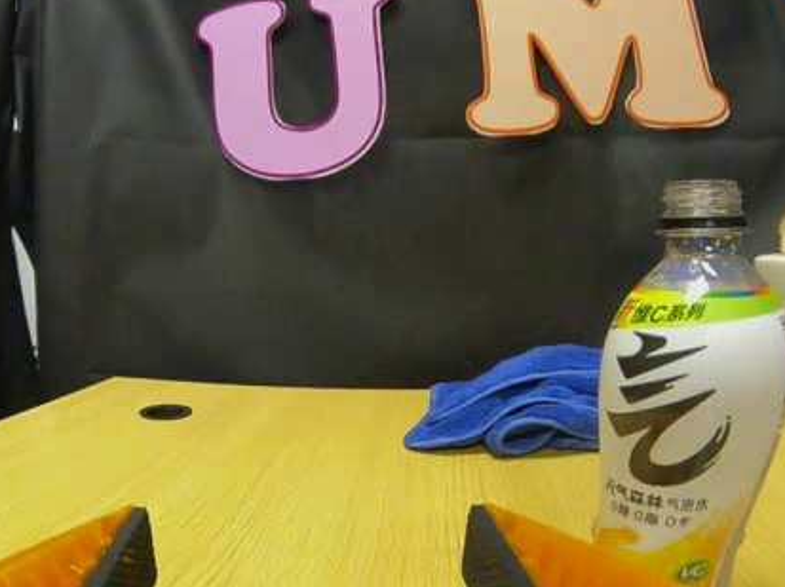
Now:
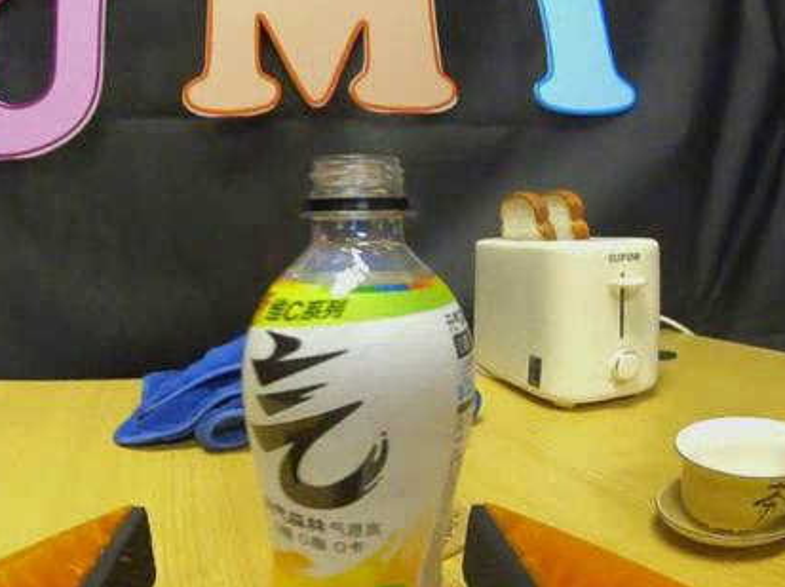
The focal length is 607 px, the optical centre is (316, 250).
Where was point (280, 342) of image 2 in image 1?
[646, 341]
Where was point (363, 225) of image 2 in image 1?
[708, 240]
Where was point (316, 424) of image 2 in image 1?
[672, 410]
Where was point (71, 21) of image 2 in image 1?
[348, 46]
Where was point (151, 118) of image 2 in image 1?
[433, 138]
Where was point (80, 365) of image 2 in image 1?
[368, 375]
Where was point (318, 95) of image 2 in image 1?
[596, 113]
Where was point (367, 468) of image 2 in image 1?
[709, 449]
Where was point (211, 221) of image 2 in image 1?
[502, 238]
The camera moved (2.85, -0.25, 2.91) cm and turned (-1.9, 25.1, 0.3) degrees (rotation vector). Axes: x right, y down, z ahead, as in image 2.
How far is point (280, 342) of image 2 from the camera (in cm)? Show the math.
In image 1: (646, 341)
Lens distortion: too large to triangulate
Estimated depth ≈ 14.5 cm
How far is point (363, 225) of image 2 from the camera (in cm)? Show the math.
In image 1: (708, 240)
Lens distortion: too large to triangulate
Estimated depth ≈ 16.5 cm
